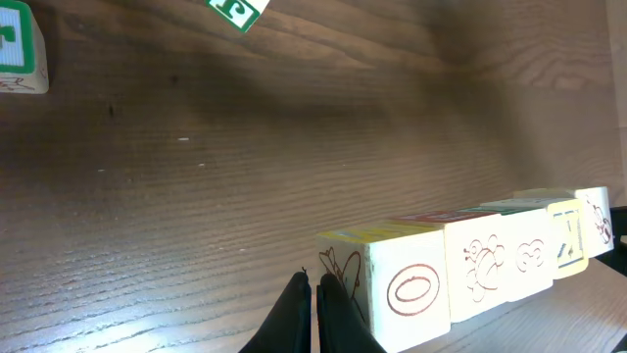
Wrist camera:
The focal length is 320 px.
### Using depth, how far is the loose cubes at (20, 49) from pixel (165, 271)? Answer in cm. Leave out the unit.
11.8

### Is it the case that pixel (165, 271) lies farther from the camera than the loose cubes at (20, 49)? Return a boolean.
true

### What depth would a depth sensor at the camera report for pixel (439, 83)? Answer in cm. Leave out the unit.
32.0

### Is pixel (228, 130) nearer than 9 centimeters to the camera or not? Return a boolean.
false

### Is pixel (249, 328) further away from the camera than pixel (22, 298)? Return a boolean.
true

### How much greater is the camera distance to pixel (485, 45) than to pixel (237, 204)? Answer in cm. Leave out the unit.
17.3

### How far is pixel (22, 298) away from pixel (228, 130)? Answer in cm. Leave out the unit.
12.7

